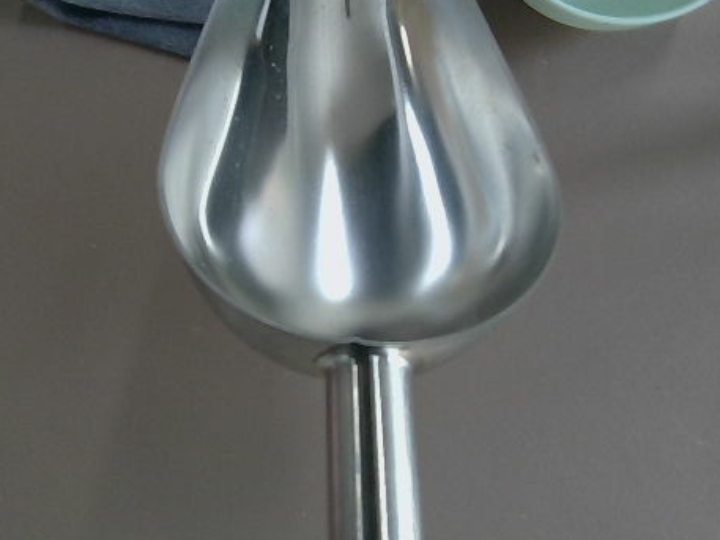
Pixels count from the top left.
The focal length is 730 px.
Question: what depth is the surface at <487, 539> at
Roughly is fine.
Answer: That's 15 inches.

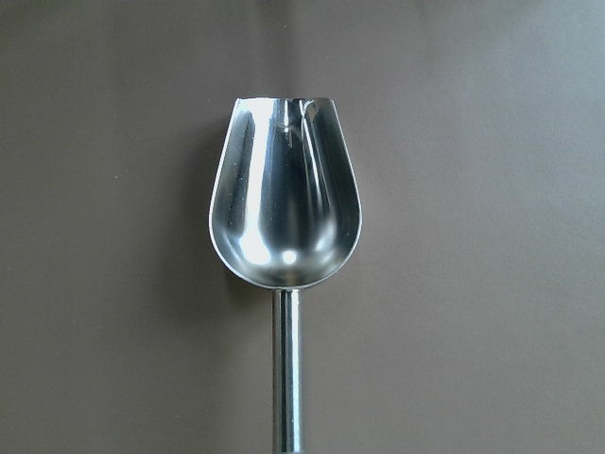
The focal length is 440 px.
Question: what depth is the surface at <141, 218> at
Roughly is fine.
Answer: That's 13 inches.

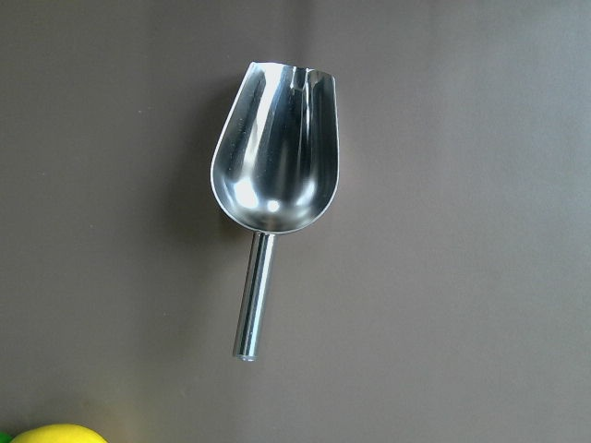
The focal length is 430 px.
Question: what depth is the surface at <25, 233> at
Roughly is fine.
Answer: That's 15 inches.

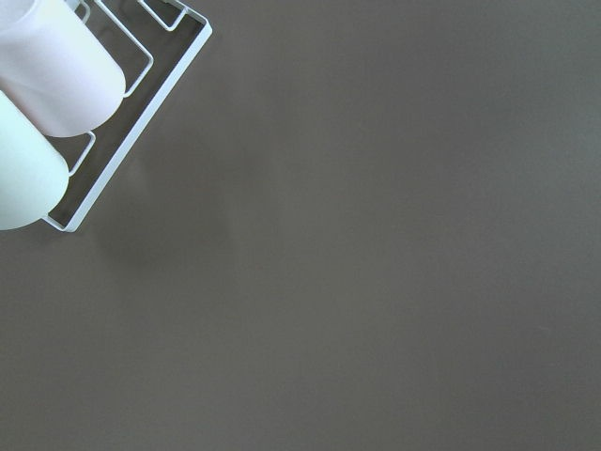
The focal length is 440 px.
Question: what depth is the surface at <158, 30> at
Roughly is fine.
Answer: That's 16 inches.

